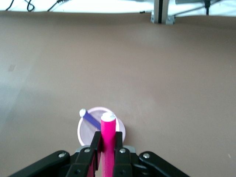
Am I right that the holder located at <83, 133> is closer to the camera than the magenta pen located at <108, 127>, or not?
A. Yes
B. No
B
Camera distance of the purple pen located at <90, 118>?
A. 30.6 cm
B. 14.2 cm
A
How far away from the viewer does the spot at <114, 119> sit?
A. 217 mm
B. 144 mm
B
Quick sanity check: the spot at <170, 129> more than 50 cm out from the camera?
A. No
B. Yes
A
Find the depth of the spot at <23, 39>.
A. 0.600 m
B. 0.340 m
A
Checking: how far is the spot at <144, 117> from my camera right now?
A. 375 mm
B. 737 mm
A
